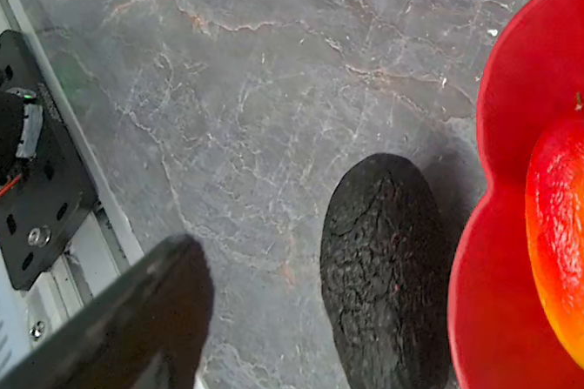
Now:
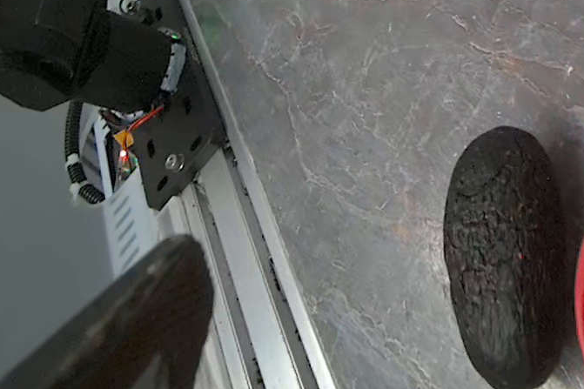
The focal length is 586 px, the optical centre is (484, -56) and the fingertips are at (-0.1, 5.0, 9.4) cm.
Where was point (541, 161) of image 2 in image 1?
[414, 185]
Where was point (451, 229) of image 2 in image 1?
[326, 272]
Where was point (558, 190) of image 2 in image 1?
[435, 209]
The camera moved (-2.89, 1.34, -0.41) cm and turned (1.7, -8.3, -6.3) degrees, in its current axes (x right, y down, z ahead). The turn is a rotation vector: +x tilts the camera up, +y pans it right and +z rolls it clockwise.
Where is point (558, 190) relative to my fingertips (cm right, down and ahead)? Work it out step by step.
Same point in image 1: (435, 209)
Lens distortion: small
Corrected for the turn = (435, 209) rotated by (-1.7, 8.3, 6.3) degrees = (490, 226)
Parallax in x = 490 − 558 = -68 px
Pixels from centre = 490 − 484 = 6 px
Depth = (focal length × move right − pixels from centre × move ahead) / parallax = (586 × (-2.89) − 6 × (-0.41)) / (-68) = (-1693.54 − (-2.46)) / (-68) = -1691.08 / (-68) = 24.9 cm
Right of the camera ≈ 3.1 cm
Down from the camera ≈ 9.8 cm
From the fingertips = (right, down, depth) − fingertips = (3.1, 9.8, 24.9) − (-0.1, 5.0, 9.4) = (3.2, 4.8, 15.5) cm
Is that point where the fingertips would close? no
